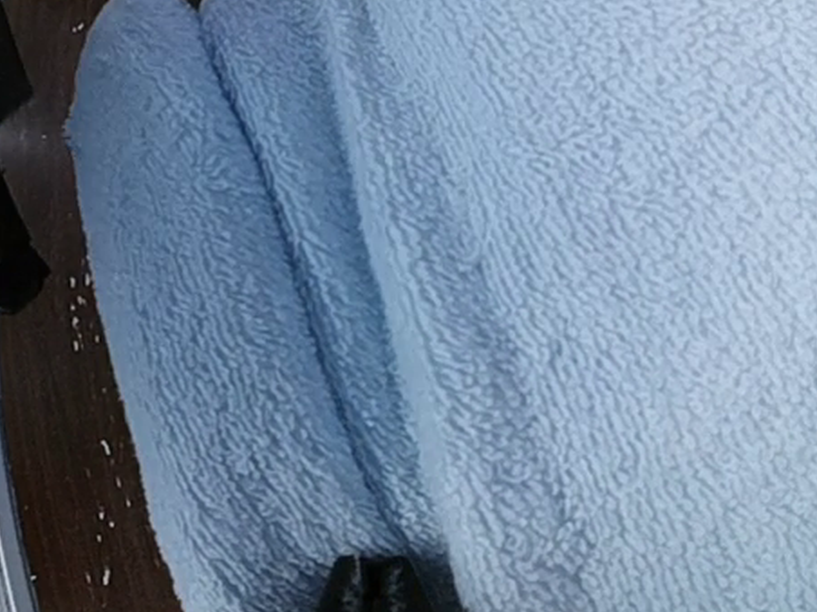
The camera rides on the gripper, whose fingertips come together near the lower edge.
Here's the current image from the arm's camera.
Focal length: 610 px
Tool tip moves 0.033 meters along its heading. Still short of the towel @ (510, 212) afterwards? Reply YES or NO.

NO

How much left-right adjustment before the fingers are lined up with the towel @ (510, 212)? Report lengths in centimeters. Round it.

2 centimeters right.

